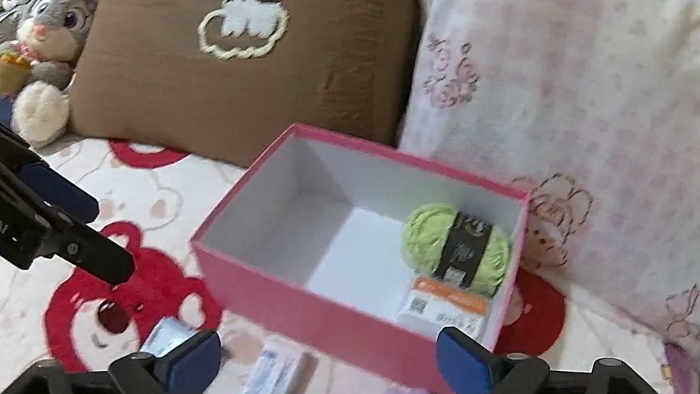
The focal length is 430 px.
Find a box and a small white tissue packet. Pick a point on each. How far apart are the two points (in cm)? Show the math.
Box: at (298, 249), depth ~ 50.5 cm
Small white tissue packet: at (273, 378), depth ~ 38.6 cm
Gap in the image plane ~ 12.1 cm
Depth gap = 50.5 - 38.6 = 11.9 cm
Total distance = sqrt(gap in the image plane**2 + depth gap**2) = sqrt(12.1**2 + 11.9**2) = 17.0 cm
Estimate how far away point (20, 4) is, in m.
1.043
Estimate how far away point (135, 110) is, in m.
0.611
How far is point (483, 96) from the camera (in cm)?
38.4
